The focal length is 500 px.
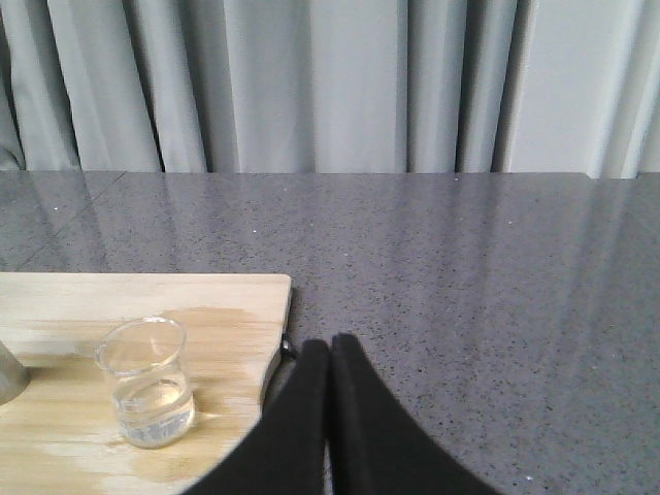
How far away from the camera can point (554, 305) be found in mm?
446

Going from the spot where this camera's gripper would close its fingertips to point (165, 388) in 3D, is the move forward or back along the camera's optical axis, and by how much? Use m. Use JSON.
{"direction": "forward", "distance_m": 0.169}

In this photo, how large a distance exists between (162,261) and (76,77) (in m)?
0.34

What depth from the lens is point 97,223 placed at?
604 millimetres

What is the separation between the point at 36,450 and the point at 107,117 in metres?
0.53

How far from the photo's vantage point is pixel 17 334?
390mm

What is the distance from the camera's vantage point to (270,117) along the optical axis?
71.4 centimetres

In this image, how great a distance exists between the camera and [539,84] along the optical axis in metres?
0.68

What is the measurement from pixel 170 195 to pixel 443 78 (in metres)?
0.40

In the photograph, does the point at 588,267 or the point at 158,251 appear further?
the point at 158,251

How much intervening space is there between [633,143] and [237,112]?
1.786ft

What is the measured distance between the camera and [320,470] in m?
0.07

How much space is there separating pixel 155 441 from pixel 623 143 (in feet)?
2.28

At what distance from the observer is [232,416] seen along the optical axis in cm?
31.6

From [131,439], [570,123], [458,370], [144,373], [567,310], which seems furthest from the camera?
[570,123]

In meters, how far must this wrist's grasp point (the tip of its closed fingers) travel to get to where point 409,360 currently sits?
0.28

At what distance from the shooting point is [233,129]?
0.74m

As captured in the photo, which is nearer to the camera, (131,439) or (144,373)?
(144,373)

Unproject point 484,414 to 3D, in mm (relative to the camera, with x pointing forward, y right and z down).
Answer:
(338, 100, 118)

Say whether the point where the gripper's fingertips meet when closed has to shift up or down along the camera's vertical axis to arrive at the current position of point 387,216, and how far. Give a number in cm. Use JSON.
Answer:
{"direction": "up", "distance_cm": 5.7}

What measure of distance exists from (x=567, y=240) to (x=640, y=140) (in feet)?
0.81

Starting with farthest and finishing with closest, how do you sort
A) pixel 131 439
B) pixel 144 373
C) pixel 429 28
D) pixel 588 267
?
1. pixel 429 28
2. pixel 588 267
3. pixel 131 439
4. pixel 144 373

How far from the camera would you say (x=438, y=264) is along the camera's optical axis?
514mm

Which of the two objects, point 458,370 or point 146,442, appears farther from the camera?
point 458,370

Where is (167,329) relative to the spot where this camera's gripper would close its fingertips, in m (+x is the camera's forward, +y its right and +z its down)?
(0.189, -0.101, 0.024)

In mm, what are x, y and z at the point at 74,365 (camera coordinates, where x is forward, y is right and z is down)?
(359, -183, 91)

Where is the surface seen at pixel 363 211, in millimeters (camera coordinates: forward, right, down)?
(629, 37, -31)
